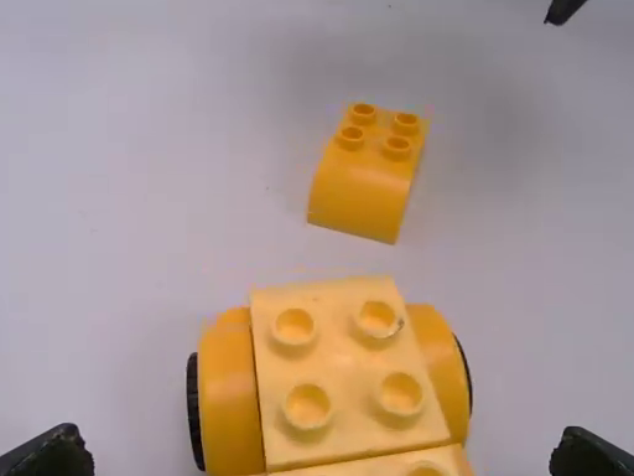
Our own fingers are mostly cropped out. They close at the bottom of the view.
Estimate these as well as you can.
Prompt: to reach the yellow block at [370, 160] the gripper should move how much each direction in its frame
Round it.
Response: 0.02 m right; 0.04 m up; 0.09 m forward

